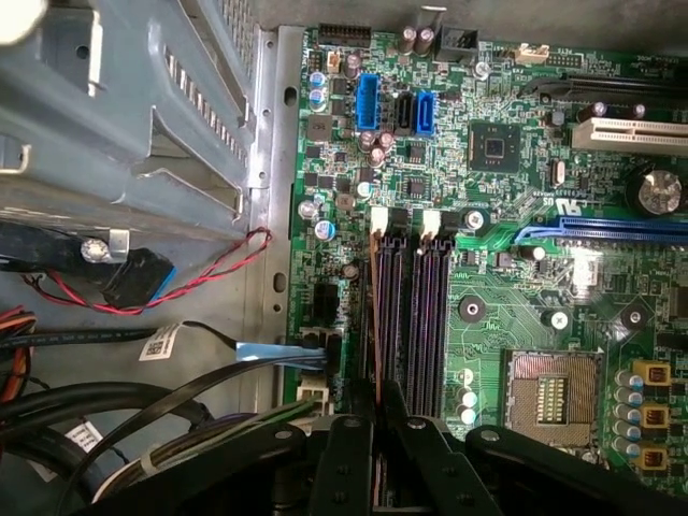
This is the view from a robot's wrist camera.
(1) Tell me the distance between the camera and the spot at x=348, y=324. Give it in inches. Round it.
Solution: 7
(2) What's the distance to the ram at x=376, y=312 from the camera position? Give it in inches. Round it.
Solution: 6
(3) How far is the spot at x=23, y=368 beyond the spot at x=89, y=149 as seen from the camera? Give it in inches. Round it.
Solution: 4
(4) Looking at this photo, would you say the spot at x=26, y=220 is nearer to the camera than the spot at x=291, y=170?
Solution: Yes.
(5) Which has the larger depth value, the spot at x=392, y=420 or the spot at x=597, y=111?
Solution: spot at x=597, y=111
